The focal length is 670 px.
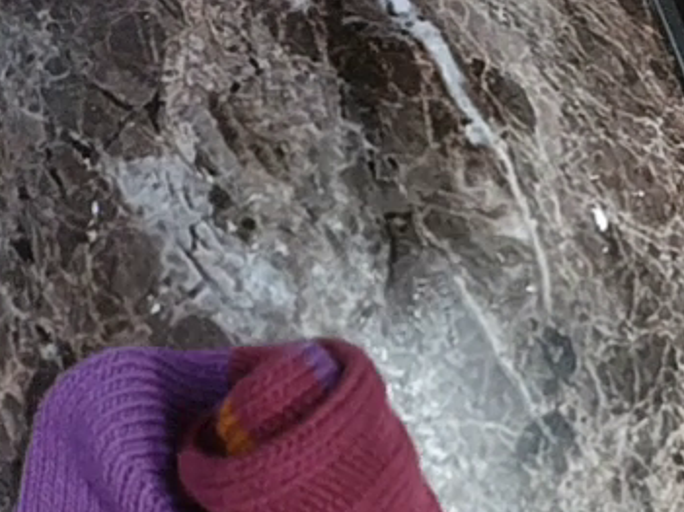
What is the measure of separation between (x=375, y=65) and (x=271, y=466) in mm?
88

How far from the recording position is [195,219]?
0.114 meters

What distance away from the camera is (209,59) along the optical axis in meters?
0.124

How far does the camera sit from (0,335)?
0.327 feet

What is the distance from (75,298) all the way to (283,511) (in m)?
0.054

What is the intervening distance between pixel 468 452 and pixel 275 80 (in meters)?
0.078

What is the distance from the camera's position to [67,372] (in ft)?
0.301

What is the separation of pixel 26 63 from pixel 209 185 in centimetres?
4.4

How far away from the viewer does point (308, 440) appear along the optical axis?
0.243 ft

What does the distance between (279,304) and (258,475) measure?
4.4 cm

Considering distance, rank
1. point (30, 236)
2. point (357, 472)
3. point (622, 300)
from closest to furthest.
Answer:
point (357, 472)
point (30, 236)
point (622, 300)

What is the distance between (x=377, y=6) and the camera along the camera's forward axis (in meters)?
0.138

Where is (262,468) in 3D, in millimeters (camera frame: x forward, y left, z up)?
(73, 9, -24)

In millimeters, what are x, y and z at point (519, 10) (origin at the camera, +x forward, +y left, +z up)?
(149, -40, 59)

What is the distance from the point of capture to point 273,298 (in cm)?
11.3

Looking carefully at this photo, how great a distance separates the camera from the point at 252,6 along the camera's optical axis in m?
0.130

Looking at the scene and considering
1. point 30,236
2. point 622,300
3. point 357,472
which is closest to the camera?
point 357,472

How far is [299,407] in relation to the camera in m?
0.077

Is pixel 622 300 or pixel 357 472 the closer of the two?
pixel 357 472

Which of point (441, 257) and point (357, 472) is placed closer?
point (357, 472)

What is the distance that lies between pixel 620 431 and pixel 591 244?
39mm

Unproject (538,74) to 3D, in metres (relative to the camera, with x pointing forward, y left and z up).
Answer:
(0.144, -0.043, 0.042)
